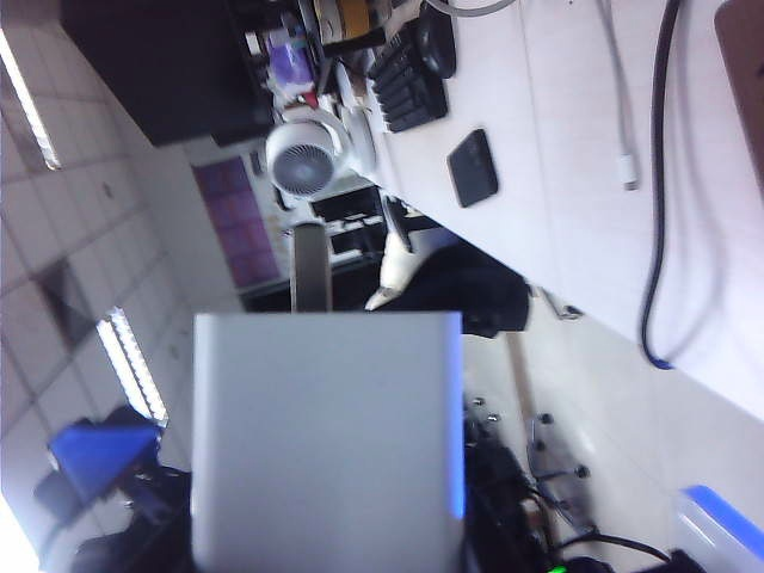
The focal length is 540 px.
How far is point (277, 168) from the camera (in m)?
1.55
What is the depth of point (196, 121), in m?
1.44
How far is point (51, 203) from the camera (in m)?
4.12
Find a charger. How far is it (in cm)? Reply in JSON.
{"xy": [330, 435], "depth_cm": 8.4}
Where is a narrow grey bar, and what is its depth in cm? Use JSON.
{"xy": [310, 269], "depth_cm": 11.2}
